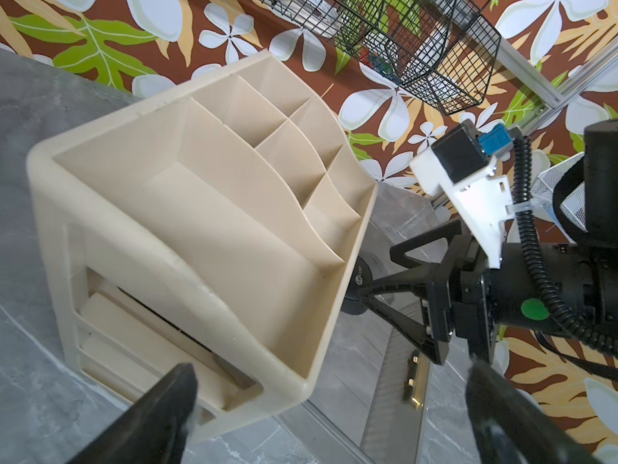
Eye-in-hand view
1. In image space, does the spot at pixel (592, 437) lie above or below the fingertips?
below
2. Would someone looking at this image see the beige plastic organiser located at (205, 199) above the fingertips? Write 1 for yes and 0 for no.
1
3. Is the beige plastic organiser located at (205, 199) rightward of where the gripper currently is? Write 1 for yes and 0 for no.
0
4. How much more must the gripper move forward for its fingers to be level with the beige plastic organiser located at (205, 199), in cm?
12.7
